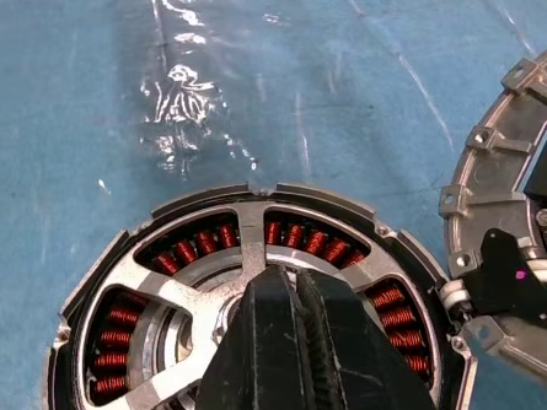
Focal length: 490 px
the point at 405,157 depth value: 193 millimetres
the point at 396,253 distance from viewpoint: 122 millimetres
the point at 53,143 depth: 201 millimetres
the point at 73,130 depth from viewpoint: 206 millimetres
